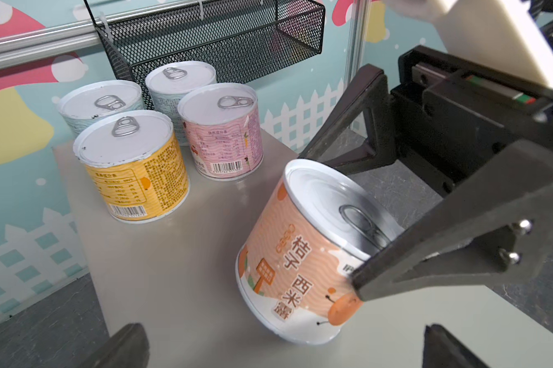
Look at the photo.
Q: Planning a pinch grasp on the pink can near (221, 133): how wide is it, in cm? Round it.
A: approx. 7 cm
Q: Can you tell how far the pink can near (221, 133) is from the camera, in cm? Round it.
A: approx. 24 cm
